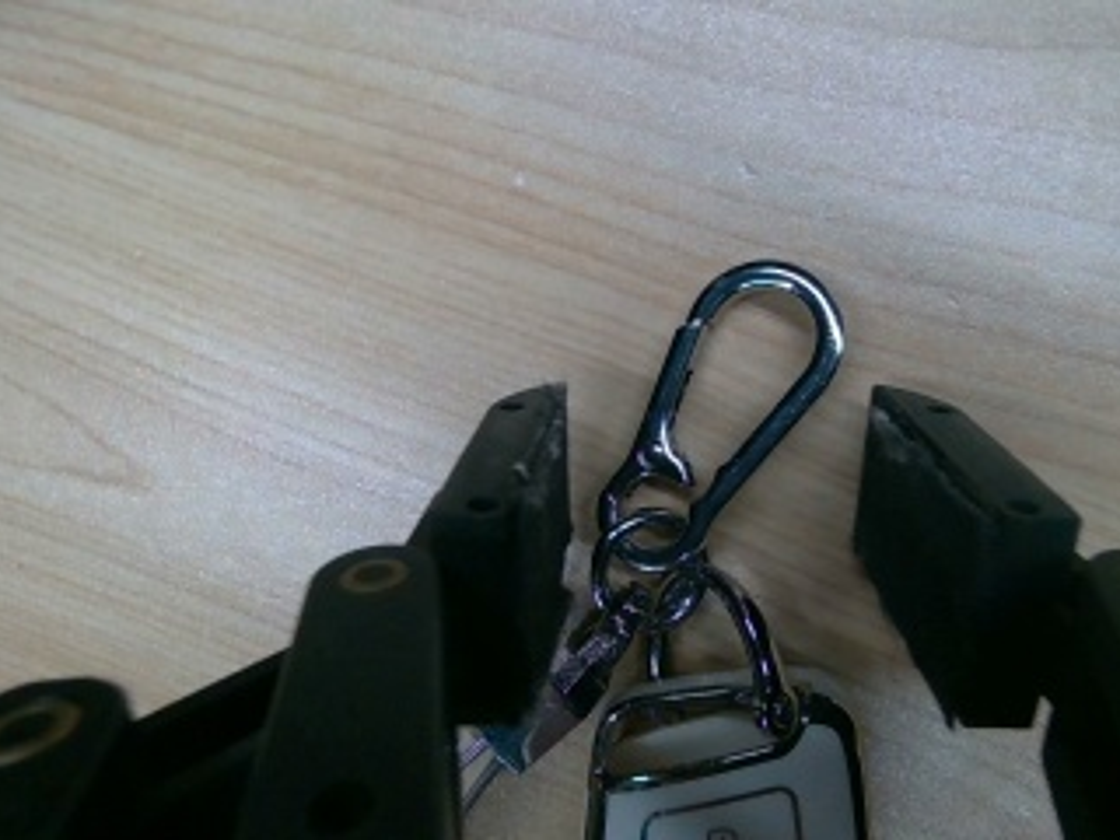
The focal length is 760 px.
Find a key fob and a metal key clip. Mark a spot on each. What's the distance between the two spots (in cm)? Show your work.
Key fob: at (698, 778), depth ≈ 9.2 cm
Metal key clip: at (656, 463), depth ≈ 10.7 cm
Gap across the image ≈ 3.8 cm
Depth gap = 10.7 − 9.2 = 1.5 cm
Total distance = √(gap across the image² + depth gap²) = √(3.8² + 1.5²) = 4.1 cm
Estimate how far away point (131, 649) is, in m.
0.119
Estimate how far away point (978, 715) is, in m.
0.074
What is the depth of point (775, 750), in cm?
8.4
